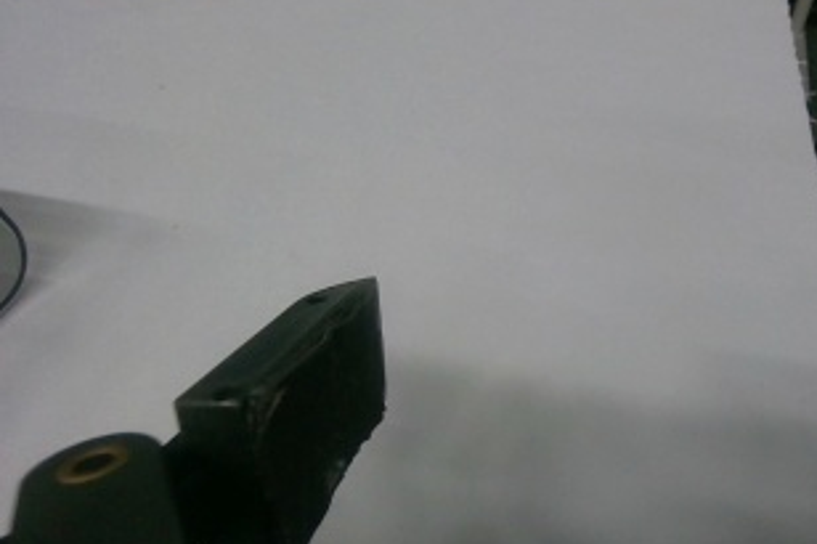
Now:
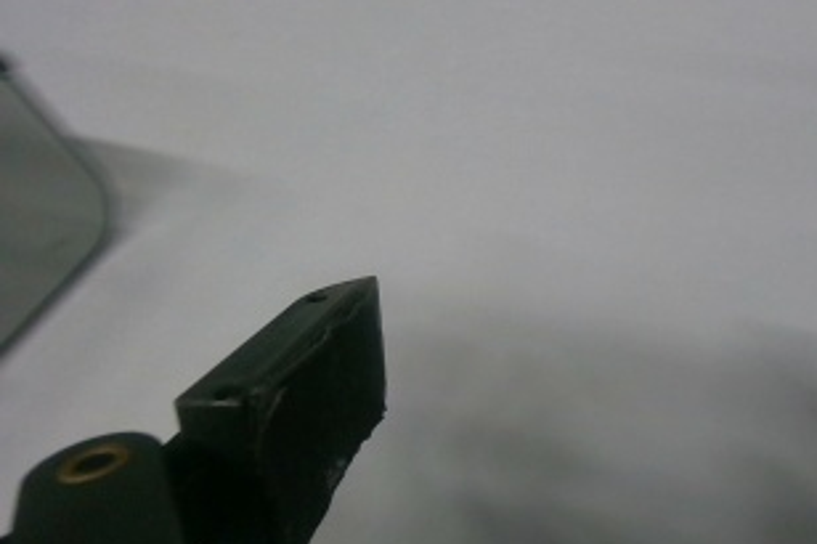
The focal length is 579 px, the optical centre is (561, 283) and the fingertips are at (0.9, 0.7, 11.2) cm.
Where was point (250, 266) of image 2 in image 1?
[180, 313]
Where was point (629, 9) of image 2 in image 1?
[554, 66]
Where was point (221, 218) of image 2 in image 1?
[147, 266]
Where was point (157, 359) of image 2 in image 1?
[76, 411]
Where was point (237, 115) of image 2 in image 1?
[164, 164]
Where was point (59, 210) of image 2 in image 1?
out of view
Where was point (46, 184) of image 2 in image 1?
out of view
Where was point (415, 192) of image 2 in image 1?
[355, 235]
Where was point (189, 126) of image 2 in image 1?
[111, 175]
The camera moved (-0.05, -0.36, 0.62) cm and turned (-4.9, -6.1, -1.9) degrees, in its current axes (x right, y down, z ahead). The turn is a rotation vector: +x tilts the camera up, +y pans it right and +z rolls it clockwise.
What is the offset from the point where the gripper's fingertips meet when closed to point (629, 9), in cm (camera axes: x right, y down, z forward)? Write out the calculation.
Match in image 1: (554, 66)
Lens distortion: small
With the camera's turn undone = (554, 66) rotated by (4.9, 6.1, 1.9) degrees = (625, 7)
Parallax in x = 625 − 629 = -4 px, too small to triangulate
Estimated depth ≈ 21.8 cm
Right of the camera = (x − centre x) × depth ÷ focal length = (629 − 561) × 21.8 ÷ 579 = 2.6 cm
Down from the camera = (y − centre y) × depth ÷ focal length = (9 − 283) × 21.8 ÷ 579 = -10.3 cm
Offset = (right, down, depth) − fingertips = (2.6, -10.3, 21.8) − (0.9, 0.7, 11.2) = (1.7, -11.0, 10.6) cm
Between the fingers? no
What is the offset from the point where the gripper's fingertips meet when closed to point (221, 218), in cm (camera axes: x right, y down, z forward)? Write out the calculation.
Match in image 1: (147, 266)
Lens distortion: small, but the point shifts too little to triangulate reliably
Estimated depth ≈ 15.8 cm
Right of the camera = (x − centre x) × depth ÷ focal length = (221 − 561) × 15.8 ÷ 579 = -9.3 cm
Down from the camera = (y − centre y) × depth ÷ focal length = (218 − 283) × 15.8 ÷ 579 = -1.8 cm
Offset = (right, down, depth) − fingertips = (-9.3, -1.8, 15.8) − (0.9, 0.7, 11.2) = (-10.2, -2.5, 4.6) cm
Between the fingers? no
